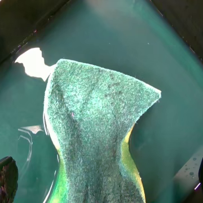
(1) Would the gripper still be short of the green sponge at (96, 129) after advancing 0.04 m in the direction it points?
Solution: no
